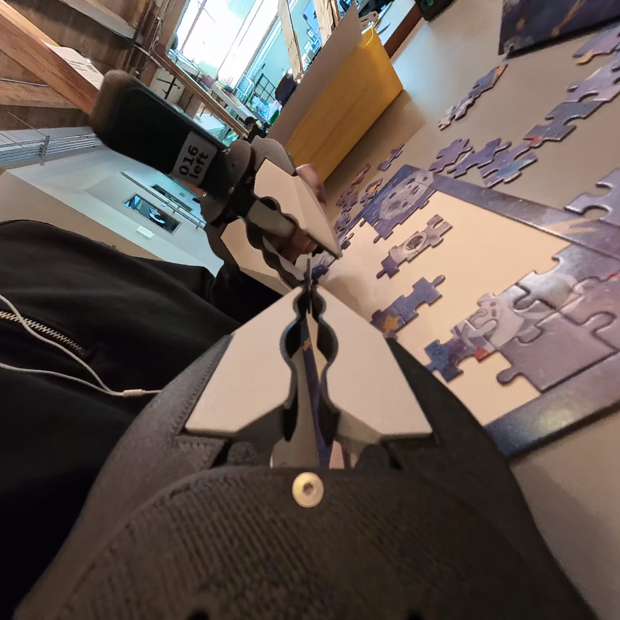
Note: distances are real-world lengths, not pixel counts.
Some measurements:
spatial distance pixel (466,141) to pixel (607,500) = 286 millimetres
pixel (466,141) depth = 253 millimetres
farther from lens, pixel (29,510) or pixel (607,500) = Pixel (29,510)
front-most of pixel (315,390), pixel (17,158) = Pixel (315,390)
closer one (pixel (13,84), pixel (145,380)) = Pixel (145,380)
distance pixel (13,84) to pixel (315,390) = 5154 millimetres
